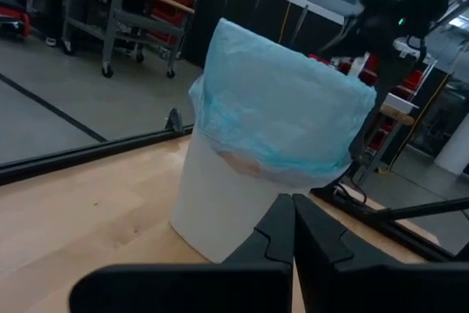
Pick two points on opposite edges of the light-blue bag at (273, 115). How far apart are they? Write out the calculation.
True size: about 10.8 cm
Endpoints: (253, 161), (301, 54)
Size in pixels = sqrt((301 - 253)^2 + (161 - 54)^2) = 117 px
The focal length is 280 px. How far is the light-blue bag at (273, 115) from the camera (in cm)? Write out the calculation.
Depth = focal length * true size / size in pixels = 280 * 10.8 / 117 = 25.8 cm
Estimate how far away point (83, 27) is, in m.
3.153
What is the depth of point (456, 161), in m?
4.930
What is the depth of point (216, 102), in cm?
28.5
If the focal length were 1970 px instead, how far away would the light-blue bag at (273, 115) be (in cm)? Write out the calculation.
Depth = focal length * true size / size in pixels = 1970 * 10.8 / 117 = 181.8 cm
